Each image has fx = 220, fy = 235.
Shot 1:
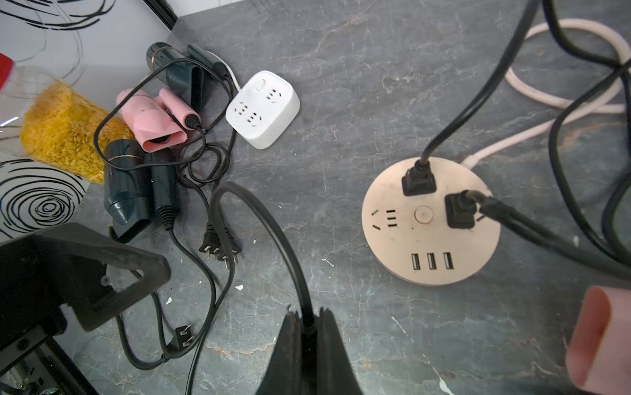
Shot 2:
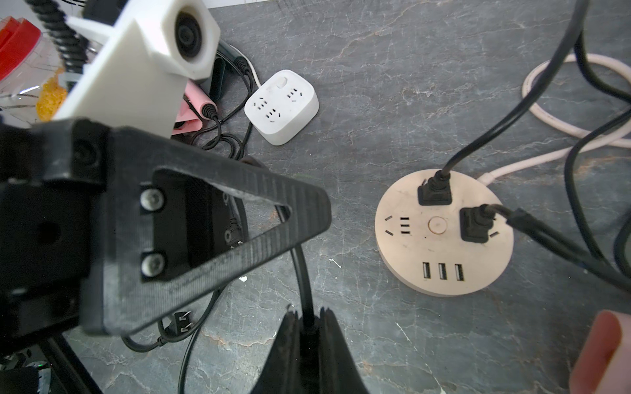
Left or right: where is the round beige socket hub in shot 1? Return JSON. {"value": "right"}
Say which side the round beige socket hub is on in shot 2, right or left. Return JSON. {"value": "right"}
